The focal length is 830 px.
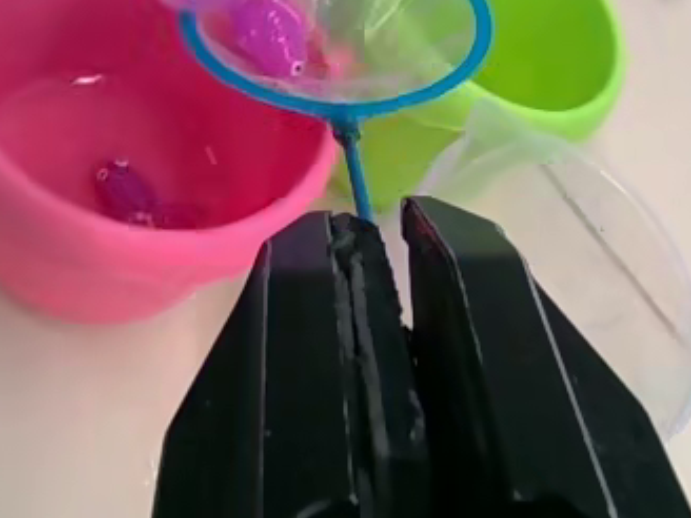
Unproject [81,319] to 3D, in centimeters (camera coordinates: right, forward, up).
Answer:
(-7.8, 24.6, -1.7)

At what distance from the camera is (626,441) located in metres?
0.064

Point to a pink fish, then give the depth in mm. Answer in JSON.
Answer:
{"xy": [262, 28], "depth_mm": 186}

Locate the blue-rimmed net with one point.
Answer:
(336, 17)

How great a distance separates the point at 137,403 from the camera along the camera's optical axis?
9.93 inches

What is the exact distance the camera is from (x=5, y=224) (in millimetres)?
177

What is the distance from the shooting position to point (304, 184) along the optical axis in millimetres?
204

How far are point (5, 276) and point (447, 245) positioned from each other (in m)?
0.194

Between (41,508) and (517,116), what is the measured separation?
173mm

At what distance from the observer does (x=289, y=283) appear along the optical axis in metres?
0.074

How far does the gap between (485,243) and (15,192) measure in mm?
124

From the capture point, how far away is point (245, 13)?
0.186m

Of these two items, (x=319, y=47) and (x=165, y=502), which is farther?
(x=319, y=47)

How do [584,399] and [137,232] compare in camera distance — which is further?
[137,232]

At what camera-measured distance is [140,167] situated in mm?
257

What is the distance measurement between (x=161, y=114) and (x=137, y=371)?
81 mm

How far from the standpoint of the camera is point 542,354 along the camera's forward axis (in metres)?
0.068

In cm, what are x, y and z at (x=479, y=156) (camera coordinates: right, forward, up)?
(3.9, 24.1, 3.0)
